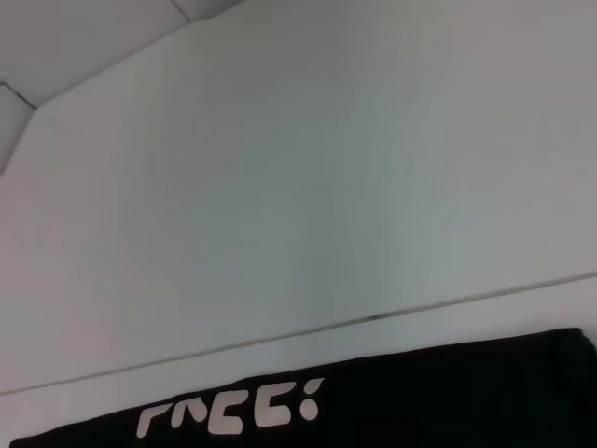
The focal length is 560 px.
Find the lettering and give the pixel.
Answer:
(229, 411)

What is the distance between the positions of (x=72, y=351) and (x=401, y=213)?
0.38 metres

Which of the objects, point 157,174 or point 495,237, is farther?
point 157,174

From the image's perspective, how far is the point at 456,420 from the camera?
1.086 ft

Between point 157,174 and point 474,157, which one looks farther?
point 157,174

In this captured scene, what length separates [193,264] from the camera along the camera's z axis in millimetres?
570

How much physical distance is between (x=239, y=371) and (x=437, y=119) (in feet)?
0.90

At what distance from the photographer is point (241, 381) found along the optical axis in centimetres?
44.9

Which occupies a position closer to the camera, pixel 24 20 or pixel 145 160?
pixel 145 160

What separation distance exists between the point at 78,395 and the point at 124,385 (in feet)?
0.20

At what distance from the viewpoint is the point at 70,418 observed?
1.783 ft

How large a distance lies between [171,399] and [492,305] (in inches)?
10.81

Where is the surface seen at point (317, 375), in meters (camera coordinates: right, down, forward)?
(0.009, 0.106, 0.401)

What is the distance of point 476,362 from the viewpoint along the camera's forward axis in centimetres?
34.6

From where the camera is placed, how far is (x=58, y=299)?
0.68 metres

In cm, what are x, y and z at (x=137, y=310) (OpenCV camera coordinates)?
(-17.0, 8.7, 57.9)

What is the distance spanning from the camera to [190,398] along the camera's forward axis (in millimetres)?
462

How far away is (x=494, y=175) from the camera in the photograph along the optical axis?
1.412 feet
